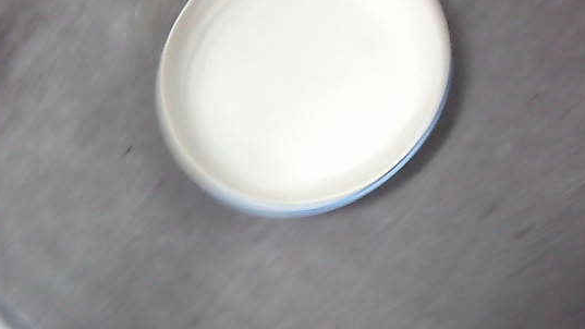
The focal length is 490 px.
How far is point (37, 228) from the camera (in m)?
0.399
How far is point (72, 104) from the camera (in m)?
0.425
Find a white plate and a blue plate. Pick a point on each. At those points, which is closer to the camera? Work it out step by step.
White plate: at (305, 81), depth ~ 37.0 cm
Blue plate: at (297, 206), depth ~ 33.0 cm
Comparison: 33.0 < 37.0
Closer: blue plate
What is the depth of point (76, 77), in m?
0.431
